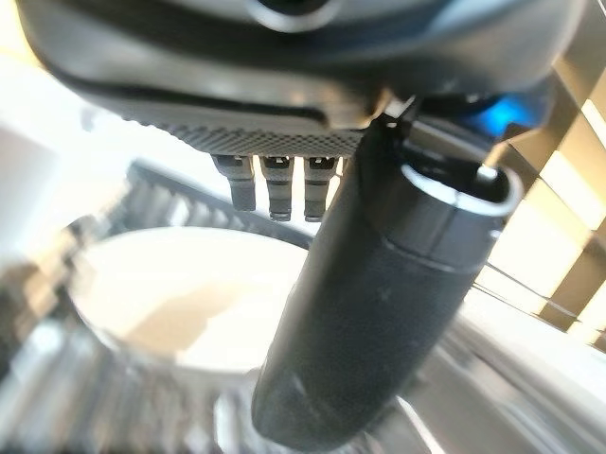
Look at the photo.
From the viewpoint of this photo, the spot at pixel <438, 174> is 2.0 inches away.
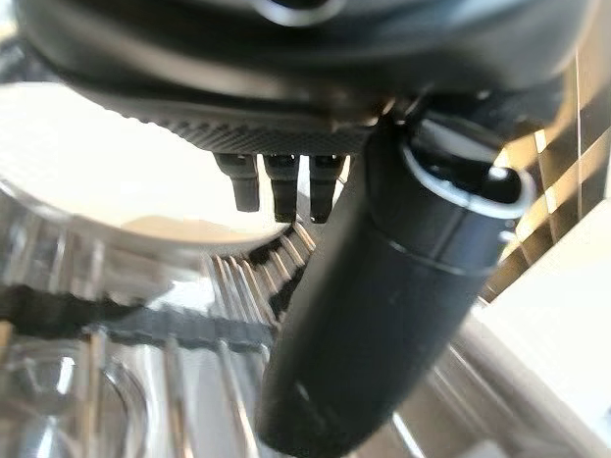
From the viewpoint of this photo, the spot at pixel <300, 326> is 2.6 inches away.
